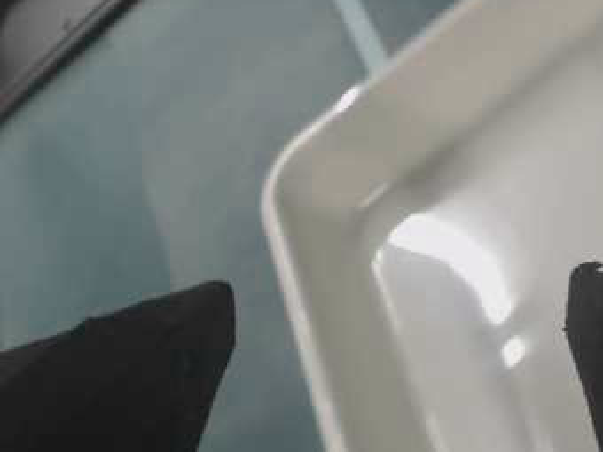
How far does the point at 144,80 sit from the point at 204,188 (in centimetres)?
12.3

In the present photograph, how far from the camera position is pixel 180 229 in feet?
1.991

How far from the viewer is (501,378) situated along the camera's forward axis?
42.9 centimetres

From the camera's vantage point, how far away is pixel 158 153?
0.656 meters

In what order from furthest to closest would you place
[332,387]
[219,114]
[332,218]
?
[219,114]
[332,218]
[332,387]

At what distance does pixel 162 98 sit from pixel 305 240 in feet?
0.661

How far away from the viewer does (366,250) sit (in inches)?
20.08

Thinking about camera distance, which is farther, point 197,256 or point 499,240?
point 197,256

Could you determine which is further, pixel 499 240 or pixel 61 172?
pixel 61 172

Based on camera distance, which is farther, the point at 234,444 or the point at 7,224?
the point at 7,224

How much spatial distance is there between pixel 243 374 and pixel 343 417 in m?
0.102

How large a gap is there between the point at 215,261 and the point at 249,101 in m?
0.098

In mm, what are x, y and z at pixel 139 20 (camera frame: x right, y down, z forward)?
(-102, -129, 740)

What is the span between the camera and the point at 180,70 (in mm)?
682

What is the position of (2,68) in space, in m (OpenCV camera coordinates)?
(-0.214, -0.113, 0.847)

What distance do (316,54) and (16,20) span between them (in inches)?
13.78

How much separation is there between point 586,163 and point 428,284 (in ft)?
0.265

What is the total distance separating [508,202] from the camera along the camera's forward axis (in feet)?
1.539

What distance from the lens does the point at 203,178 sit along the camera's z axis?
2.021 ft

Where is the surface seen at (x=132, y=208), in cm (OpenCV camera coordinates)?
(-9.4, -1.0, 64.7)

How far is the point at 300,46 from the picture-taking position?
0.614 meters

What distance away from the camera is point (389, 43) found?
56.9 cm

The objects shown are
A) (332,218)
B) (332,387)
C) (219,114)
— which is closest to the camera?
(332,387)
